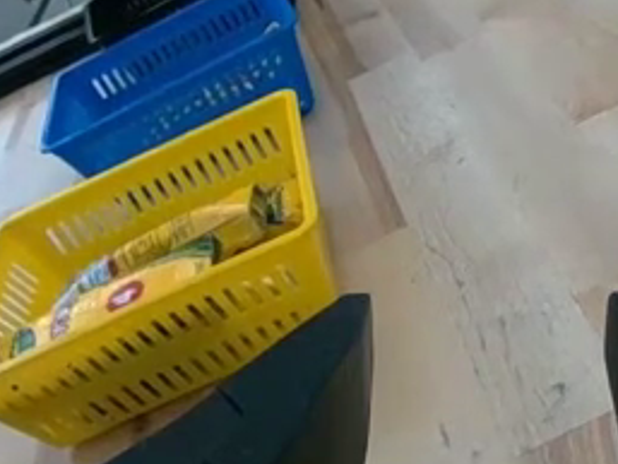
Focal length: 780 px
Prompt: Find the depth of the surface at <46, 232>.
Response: about 379 mm

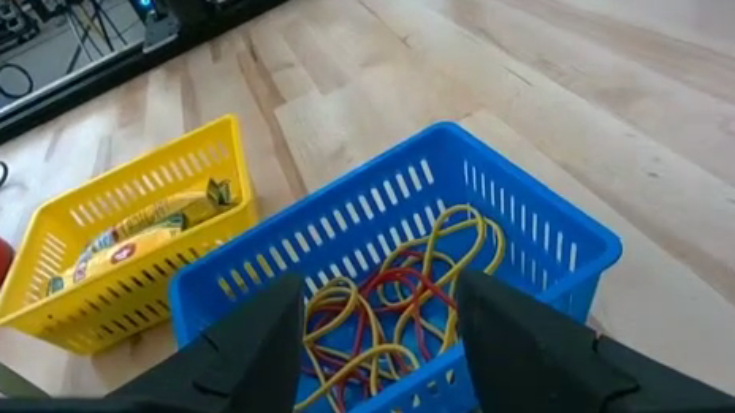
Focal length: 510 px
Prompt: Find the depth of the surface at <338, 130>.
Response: about 390 mm

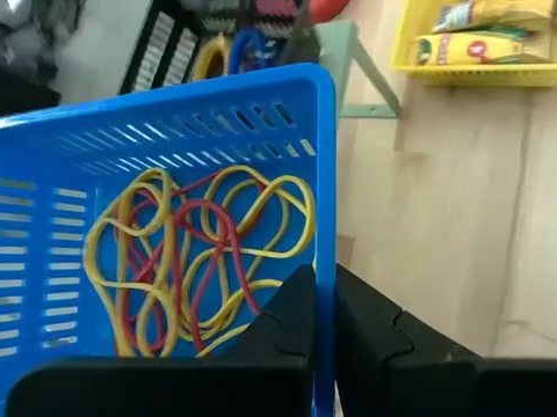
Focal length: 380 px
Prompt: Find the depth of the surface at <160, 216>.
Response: about 158 mm

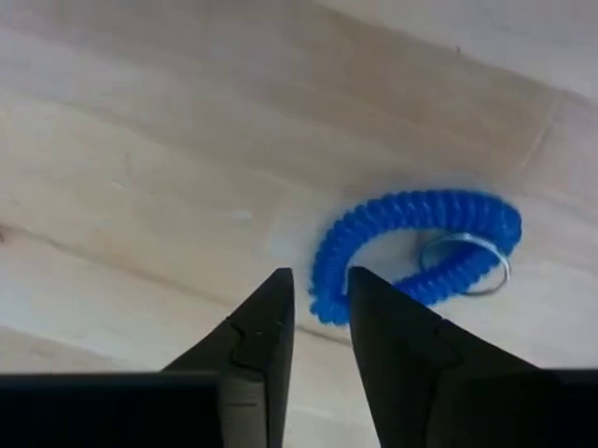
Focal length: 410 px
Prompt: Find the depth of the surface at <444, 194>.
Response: about 107 mm

